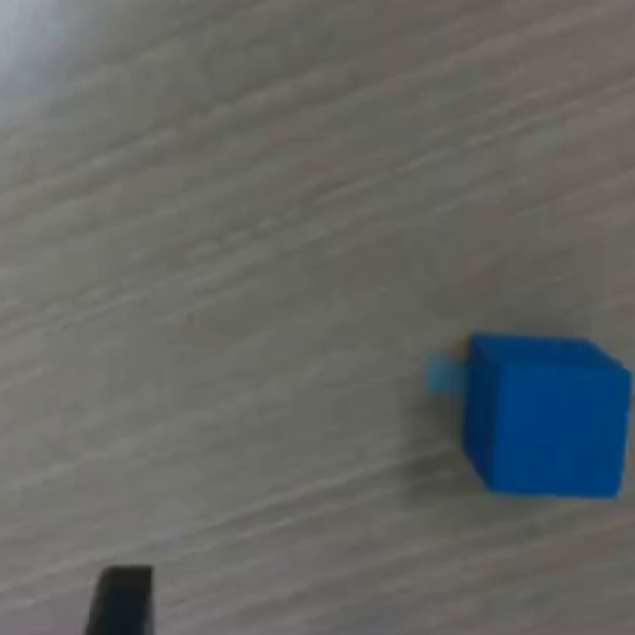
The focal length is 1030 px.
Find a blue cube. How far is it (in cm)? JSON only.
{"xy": [548, 399], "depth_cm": 19.6}
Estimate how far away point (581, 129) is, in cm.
21.4
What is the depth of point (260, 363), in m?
0.225
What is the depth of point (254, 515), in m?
0.231
